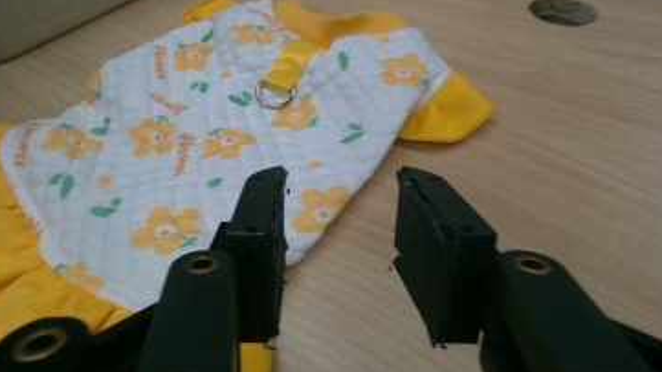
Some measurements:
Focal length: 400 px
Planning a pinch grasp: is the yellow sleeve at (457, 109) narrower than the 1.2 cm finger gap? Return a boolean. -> false
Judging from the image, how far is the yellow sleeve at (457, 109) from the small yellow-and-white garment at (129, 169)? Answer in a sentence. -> From the yellow sleeve at (457, 109) to the small yellow-and-white garment at (129, 169) it is 18.4 cm.
